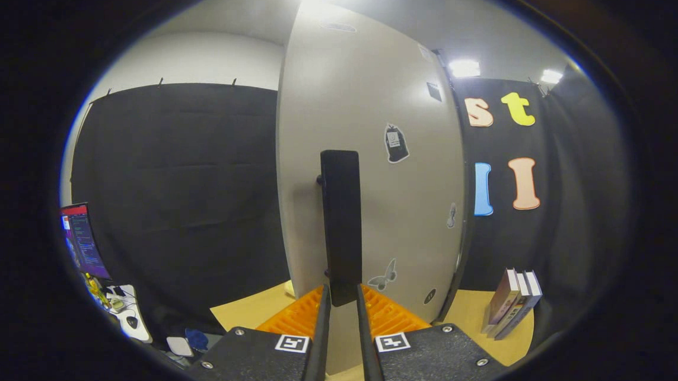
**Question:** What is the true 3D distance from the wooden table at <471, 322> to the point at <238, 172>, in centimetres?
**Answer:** Around 138.0 cm, point to point.

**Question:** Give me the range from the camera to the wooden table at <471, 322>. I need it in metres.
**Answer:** 0.365 m.

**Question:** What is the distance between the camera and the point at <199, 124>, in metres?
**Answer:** Approximately 0.862 m.

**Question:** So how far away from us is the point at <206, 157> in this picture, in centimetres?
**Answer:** The camera is 90.9 cm from the point at <206, 157>.

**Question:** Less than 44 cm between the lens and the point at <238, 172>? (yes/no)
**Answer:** No

